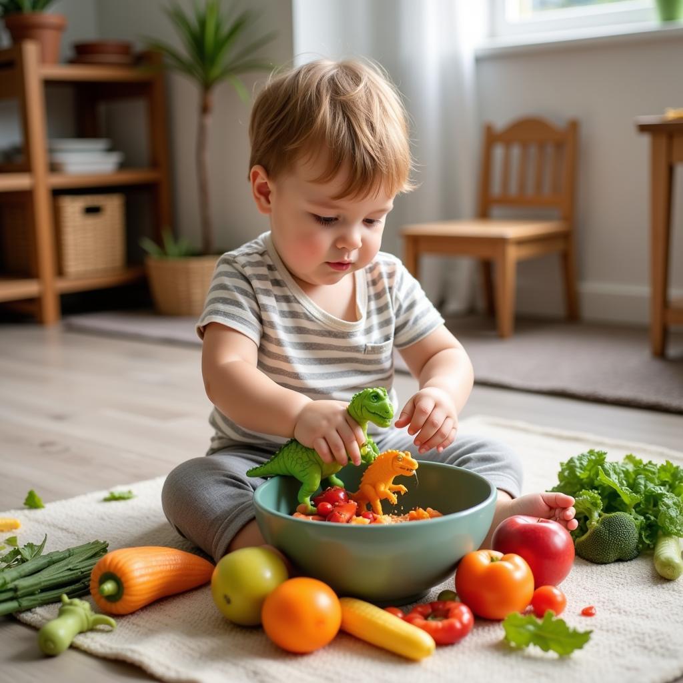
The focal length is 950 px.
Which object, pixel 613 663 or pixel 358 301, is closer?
pixel 613 663

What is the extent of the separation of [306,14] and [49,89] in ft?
3.86

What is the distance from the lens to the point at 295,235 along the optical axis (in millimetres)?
1137

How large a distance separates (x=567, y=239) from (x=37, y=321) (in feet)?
5.71

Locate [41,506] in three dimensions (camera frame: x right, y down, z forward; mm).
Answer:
(-421, 232, 1328)

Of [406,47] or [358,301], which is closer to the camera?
[358,301]

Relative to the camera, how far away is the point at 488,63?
3094mm

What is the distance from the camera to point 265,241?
1288 millimetres

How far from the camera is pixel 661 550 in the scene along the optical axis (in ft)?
3.57

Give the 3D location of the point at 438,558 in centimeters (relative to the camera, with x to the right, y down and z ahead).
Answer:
(10, 22, 94)

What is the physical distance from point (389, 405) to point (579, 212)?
218cm

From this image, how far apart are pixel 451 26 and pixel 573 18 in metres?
0.38

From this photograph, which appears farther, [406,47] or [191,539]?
[406,47]

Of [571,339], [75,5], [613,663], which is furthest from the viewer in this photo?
[75,5]

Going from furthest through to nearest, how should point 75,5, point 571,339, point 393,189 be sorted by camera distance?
point 75,5 > point 571,339 > point 393,189

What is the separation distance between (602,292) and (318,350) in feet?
6.32

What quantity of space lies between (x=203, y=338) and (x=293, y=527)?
1.17 feet

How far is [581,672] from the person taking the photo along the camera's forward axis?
85cm

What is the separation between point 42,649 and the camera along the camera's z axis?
92 cm

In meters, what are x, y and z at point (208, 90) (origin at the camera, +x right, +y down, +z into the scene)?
(-0.44, -0.83, 3.12)

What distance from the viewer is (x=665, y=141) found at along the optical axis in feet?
7.34

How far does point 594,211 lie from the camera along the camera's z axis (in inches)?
116

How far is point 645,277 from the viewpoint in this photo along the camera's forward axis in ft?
9.40
